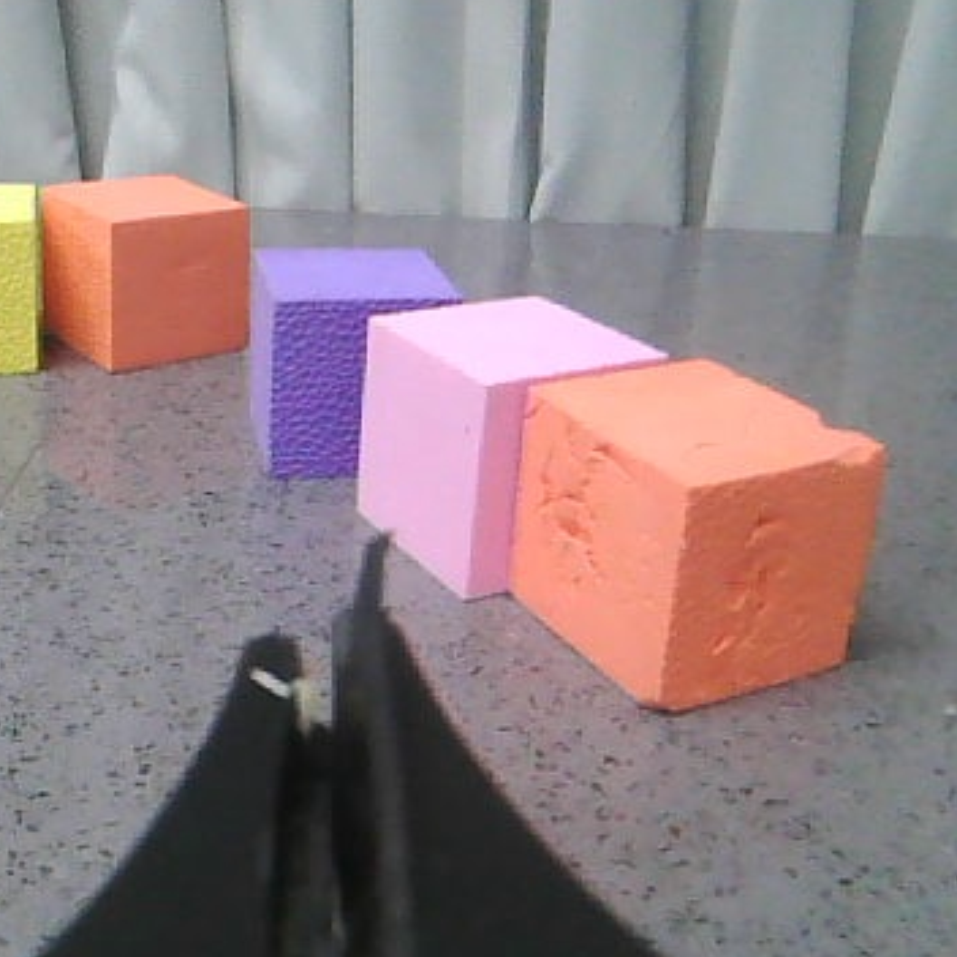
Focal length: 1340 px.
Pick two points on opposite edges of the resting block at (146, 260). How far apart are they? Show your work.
True size ≈ 7.9 cm
Edge pixels: (144, 177), (149, 365)
Size in pixels = sqrt((149 - 144)^2 + (365 - 177)^2) = 188 px
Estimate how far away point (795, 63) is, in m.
0.736
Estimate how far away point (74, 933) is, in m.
0.072
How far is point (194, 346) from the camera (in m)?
0.529
